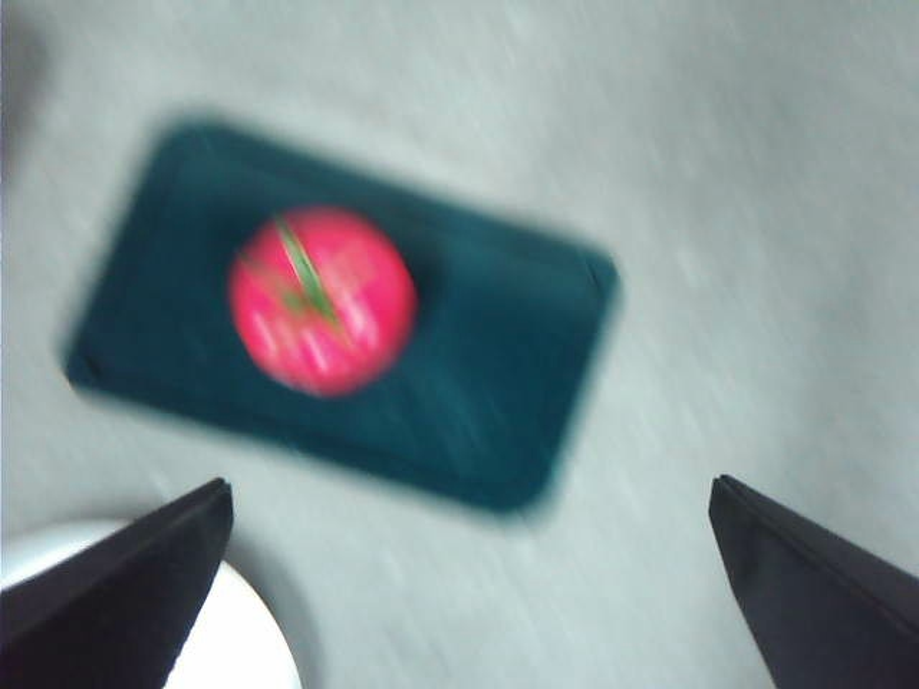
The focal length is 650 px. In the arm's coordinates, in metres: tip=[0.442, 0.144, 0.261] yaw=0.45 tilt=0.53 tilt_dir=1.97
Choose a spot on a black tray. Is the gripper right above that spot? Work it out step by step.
Black tray: at (464, 422)
Where the gripper would land: (457, 464)
Gap right in the picture ~ 0.003 m
Gap up in the picture ~ 0.022 m
Picture right, in the arm's axes = (cos(yaw), sin(yaw)) = (cos(0.45), sin(0.45)) = (0.900, 0.435)
Picture up, in the arm's axes = (-sin(yaw), cos(yaw)) = (-0.435, 0.900)
Move = gap right * picture right + gap up * picture up = 0.003 * (0.900, 0.435) + 0.022 * (-0.435, 0.900) = (-0.007, 0.021) m
Target = tip + move = (0.442, 0.144) + (-0.007, 0.021) = (0.435, 0.165) m
Length of the move = sqrt((-0.007)**2 + 0.021**2) = 0.022 m
Lined up (within 0.02 m)? 0.022 >= 0.02, so no
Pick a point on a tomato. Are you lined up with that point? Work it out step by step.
Tomato: at (323, 300)
Where the gripper would land: (457, 464)
Gap right in the picture ~ -0.060 m
Gap up in the picture ~ 0.071 m
Picture right, in the arm's axes = (cos(yaw), sin(yaw)) = (cos(0.45), sin(0.45)) = (0.900, 0.435)
Picture up, in the arm's axes = (-sin(yaw), cos(yaw)) = (-0.435, 0.900)
Move = gap right * picture right + gap up * picture up = -0.060 * (0.900, 0.435) + 0.071 * (-0.435, 0.900) = (-0.085, 0.038) m
Target = tip + move = (0.442, 0.144) + (-0.085, 0.038) = (0.357, 0.182) m
Length of the move = sqrt((-0.085)**2 + 0.038**2) = 0.093 m
Lined up (within 0.02 m)? 0.093 >= 0.02, so no
